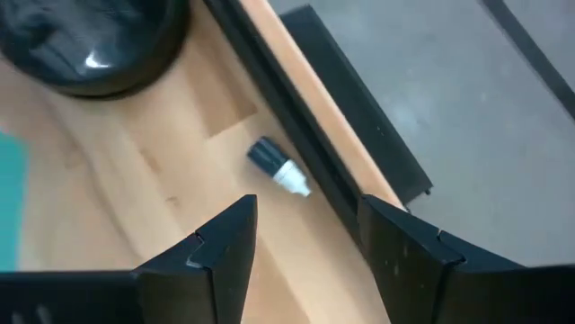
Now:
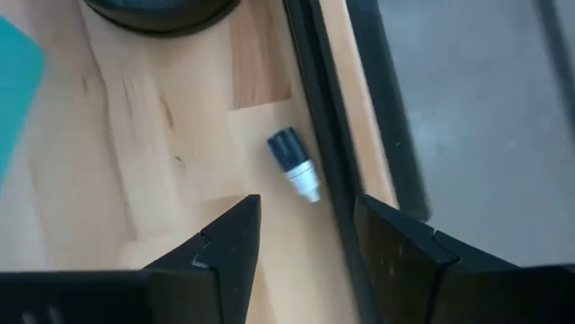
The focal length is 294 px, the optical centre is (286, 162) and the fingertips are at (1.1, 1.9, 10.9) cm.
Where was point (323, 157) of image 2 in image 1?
[302, 154]
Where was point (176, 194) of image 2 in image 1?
[180, 232]
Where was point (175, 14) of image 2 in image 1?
[130, 72]
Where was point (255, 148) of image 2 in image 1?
[240, 166]
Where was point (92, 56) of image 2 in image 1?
[67, 134]
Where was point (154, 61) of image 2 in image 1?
[124, 119]
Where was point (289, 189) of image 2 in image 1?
[281, 192]
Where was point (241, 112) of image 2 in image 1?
[217, 139]
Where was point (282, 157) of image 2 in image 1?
[265, 164]
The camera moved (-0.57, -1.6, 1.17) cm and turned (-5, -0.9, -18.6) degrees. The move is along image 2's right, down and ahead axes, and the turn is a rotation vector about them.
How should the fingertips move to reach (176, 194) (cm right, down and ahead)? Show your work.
Match in image 1: (180, 232)
Lens distortion: small
Corrected for the turn = (180, 232) rotated by (5, 0.9, 18.6) degrees = (174, 170)
Parallax in y = 170 - 194 = -24 px
Pixels from centre = 170 - 162 = 8 px
Depth = (focal length * move down - pixels from centre * move ahead) / parallax = (294 * (-1.6) - 8 * 1.17) / (-24) = (-470.4 - 9.36) / (-24) = -479.76 / (-24) = 20.0 cm
Right of the camera = (x - centre x) * depth / focal length = (176 - 286) * 20.0 / 294 = -7.5 cm
Down from the camera = (y - centre y) * depth / focal length = (194 - 162) * 20.0 / 294 = 2.2 cm
From the fingertips = (right, down, depth) - fingertips = (-7.5, 2.2, 20.0) - (1.1, 1.9, 10.9) = (-8.6, 0.3, 9.1) cm
If I closed now, would that point be between the fingertips? no
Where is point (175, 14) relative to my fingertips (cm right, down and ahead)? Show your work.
Match in image 1: (130, 72)
Lens distortion: small
Corrected for the turn = (130, 72) rotated by (5, 0.9, 18.6) degrees = (172, -2)
Parallax in y = -2 - 14 = -16 px
Pixels from centre = -2 - 162 = -164 px
Depth = (focal length * move down - pixels from centre * move ahead) / parallax = (294 * (-1.6) - (-164) * 1.17) / (-16) = (-470.4 - (-191.88)) / (-16) = -278.52 / (-16) = 17.4 cm
Right of the camera = (x - centre x) * depth / focal length = (175 - 286) * 17.4 / 294 = -6.6 cm
Down from the camera = (y - centre y) * depth / focal length = (14 - 162) * 17.4 / 294 = -8.8 cm
From the fingertips = (right, down, depth) - fingertips = (-6.6, -8.8, 17.4) - (1.1, 1.9, 10.9) = (-7.7, -10.7, 6.5) cm
If I closed now, would that point be between the fingertips? no
